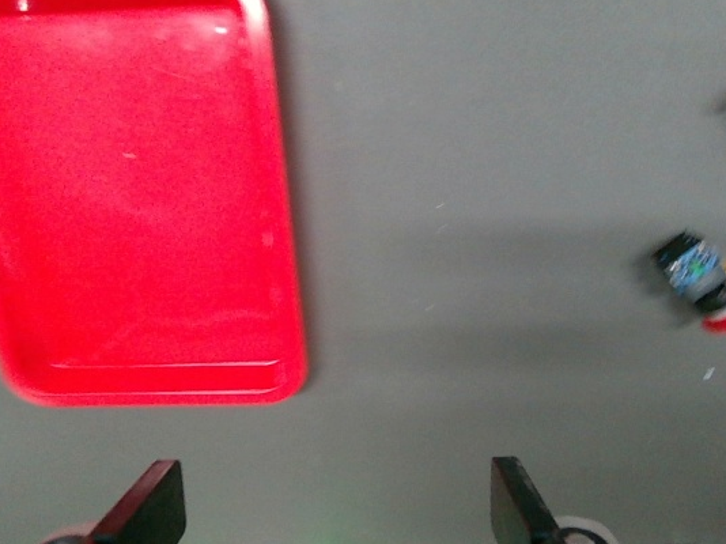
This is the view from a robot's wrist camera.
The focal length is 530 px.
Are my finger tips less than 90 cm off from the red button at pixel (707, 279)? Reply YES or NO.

YES

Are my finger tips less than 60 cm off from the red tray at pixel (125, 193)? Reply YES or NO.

YES

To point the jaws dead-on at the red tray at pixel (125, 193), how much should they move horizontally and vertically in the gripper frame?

left by 18.7 cm and up by 12.0 cm

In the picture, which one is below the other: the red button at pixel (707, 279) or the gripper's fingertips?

the gripper's fingertips

